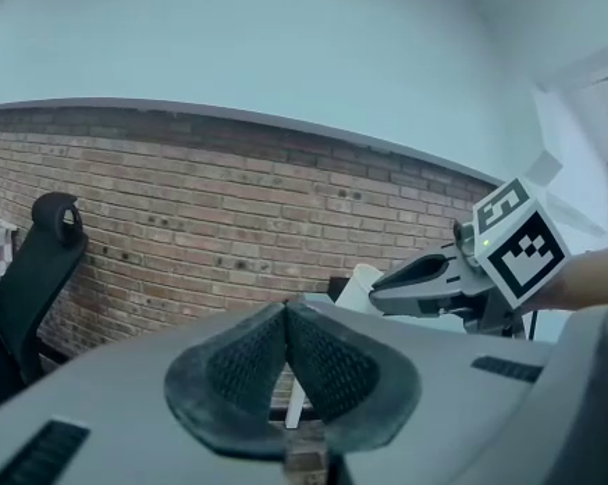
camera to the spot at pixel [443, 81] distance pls 785 millimeters
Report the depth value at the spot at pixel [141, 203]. 709 millimeters
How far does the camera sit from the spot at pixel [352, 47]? 667 millimeters
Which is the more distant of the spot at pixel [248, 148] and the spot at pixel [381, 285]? The spot at pixel [248, 148]
